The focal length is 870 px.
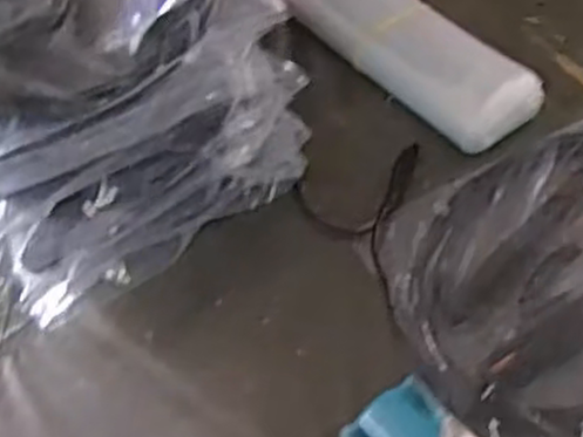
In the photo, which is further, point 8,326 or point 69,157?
point 8,326

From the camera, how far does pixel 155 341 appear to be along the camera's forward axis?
67.0cm

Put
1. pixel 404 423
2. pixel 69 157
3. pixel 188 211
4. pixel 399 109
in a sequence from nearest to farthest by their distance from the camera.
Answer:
pixel 404 423 < pixel 69 157 < pixel 188 211 < pixel 399 109

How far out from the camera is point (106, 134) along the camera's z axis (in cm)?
61.0

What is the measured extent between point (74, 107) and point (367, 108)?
256 millimetres

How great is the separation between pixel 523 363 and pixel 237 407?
200mm

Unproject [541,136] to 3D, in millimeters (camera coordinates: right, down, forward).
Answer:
(201, -66, 683)

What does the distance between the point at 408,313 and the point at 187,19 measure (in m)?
0.254

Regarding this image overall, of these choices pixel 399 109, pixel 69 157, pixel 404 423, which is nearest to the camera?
pixel 404 423

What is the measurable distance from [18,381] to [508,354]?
1.158 feet

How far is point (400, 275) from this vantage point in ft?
2.110

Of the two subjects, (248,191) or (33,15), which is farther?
(248,191)

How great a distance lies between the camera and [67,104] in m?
0.608

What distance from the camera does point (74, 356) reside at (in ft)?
2.209

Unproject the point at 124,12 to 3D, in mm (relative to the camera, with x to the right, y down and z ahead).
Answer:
(-114, -145, 633)

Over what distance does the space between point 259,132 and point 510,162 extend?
19.8 centimetres

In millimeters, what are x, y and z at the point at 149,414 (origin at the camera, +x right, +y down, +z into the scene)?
(-95, 135, 639)

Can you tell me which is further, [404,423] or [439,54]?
[439,54]

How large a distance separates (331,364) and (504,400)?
0.125 metres

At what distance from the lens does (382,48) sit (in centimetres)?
73.7

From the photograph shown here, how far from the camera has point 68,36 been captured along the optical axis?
62.8cm

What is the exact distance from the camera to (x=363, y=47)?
29.42 inches

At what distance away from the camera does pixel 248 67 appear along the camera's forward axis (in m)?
0.622
